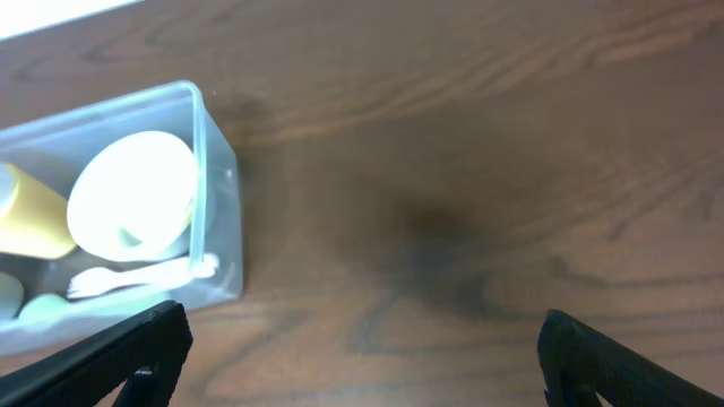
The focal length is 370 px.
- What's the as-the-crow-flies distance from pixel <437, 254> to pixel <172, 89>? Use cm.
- about 27.0 centimetres
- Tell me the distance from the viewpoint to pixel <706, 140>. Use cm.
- about 32.2 centimetres
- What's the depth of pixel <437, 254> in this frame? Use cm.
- about 31.7 centimetres
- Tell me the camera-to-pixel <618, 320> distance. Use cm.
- about 27.1 centimetres
